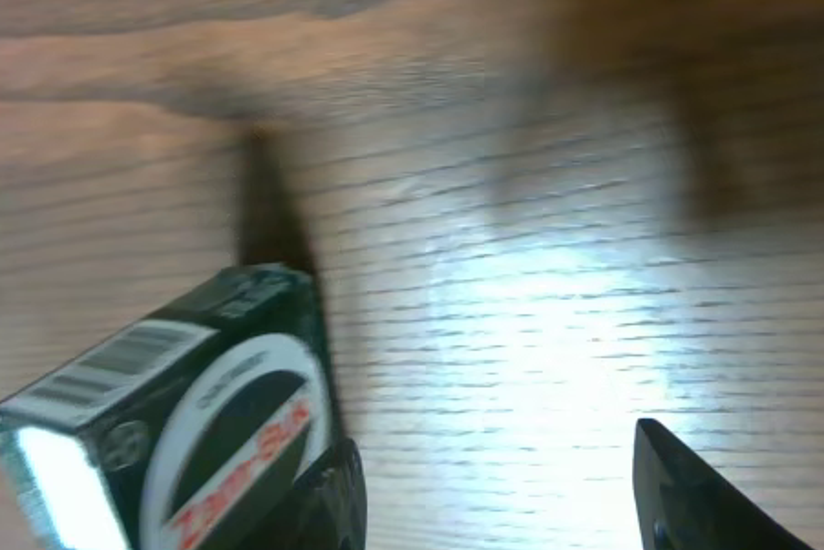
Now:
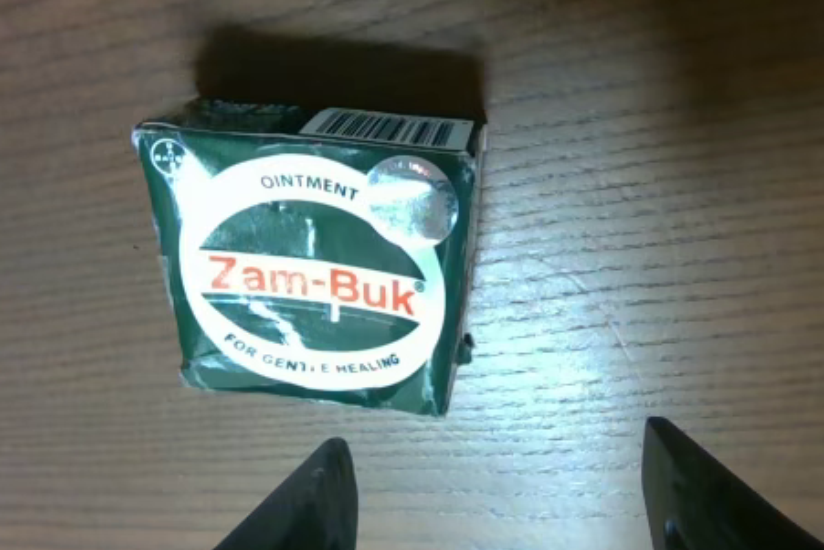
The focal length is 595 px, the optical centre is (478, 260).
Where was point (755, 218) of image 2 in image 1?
[755, 394]
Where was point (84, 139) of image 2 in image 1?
[161, 273]
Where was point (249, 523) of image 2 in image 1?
on the gripper
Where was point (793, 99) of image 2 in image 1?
[787, 291]
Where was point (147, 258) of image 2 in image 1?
hidden
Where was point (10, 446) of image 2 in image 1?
hidden
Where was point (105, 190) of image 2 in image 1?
hidden
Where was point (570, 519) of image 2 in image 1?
out of view
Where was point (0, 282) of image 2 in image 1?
hidden
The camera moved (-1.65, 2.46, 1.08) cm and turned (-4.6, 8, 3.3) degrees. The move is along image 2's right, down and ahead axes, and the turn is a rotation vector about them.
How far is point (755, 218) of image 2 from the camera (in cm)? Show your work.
Match in image 1: (755, 394)
Lens distortion: small
With the camera's turn undone = (755, 394) rotated by (4.6, -8, -3.3) degrees = (662, 326)
Parallax in y = 326 - 218 = 108 px
Pixels from centre = 326 - 260 = 66 px
Depth = (focal length * move down - pixels from centre * move ahead) / parallax = (595 * 2.46 - 66 * 1.08) / 108 = (1463.7 - 71.28) / 108 = 1392.42 / 108 = 12.9 cm
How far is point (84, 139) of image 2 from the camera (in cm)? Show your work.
Match in image 1: (161, 273)
Lens distortion: small
With the camera's turn undone = (161, 273) rotated by (4.6, -8, -3.3) degrees = (45, 247)
Parallax in y = 247 - 139 = 108 px
Pixels from centre = 247 - 260 = -13 px
Depth = (focal length * move down - pixels from centre * move ahead) / parallax = (595 * 2.46 - (-13) * 1.08) / 108 = (1463.7 - (-14.04)) / 108 = 1477.74 / 108 = 13.7 cm
